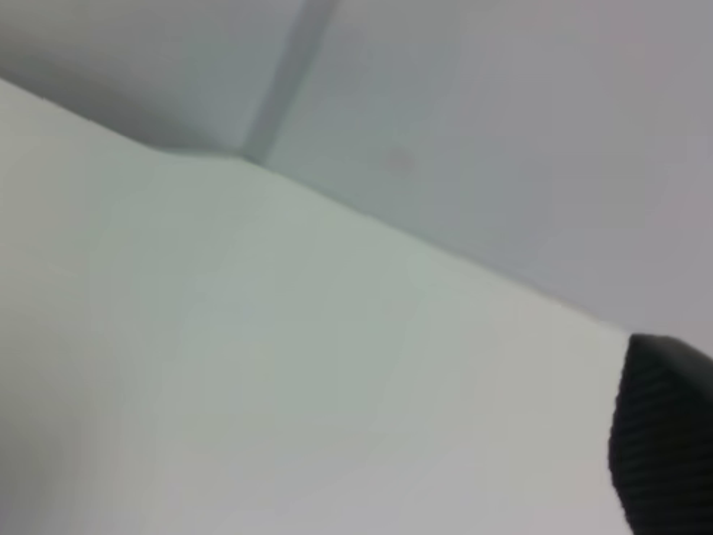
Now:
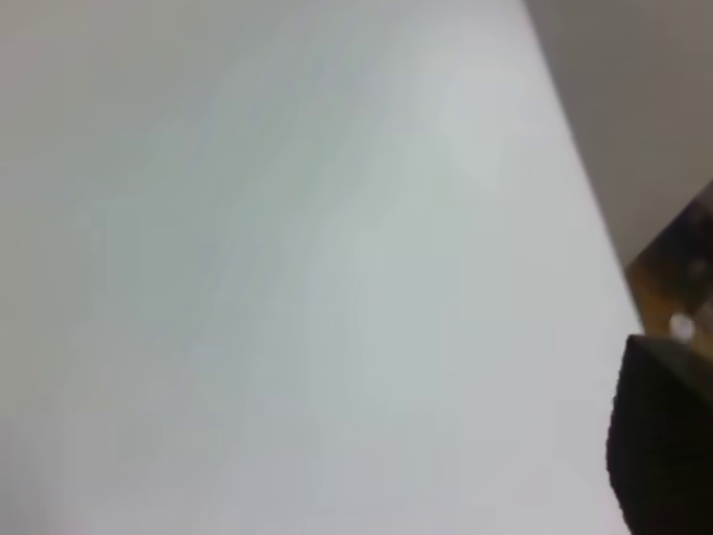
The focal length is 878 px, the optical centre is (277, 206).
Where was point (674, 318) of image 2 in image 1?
out of view
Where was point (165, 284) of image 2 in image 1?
out of view
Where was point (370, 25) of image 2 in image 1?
out of view
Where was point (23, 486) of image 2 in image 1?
out of view
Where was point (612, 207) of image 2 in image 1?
out of view
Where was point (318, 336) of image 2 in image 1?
out of view
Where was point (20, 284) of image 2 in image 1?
out of view
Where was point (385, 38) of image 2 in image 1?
out of view
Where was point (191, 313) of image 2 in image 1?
out of view
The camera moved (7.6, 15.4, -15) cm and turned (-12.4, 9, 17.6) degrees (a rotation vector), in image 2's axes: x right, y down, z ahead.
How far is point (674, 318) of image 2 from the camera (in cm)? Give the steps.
In image 1: out of view, so can't triangulate
Depth ≈ 163.9 cm
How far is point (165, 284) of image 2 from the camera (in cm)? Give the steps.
In image 1: out of view, so can't triangulate
Depth ≈ 36.9 cm
